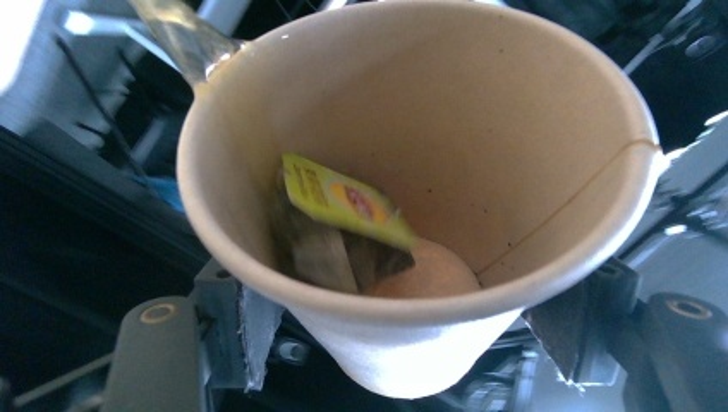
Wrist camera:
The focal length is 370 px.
What is the distance between the camera and point x=50, y=28? Answer in a sentence. Answer: From the viewpoint of this photo, point x=50, y=28 is 1333 millimetres away.
Point to a paper cup, then give the depth in mm. Answer: x=421, y=181, 128 millimetres
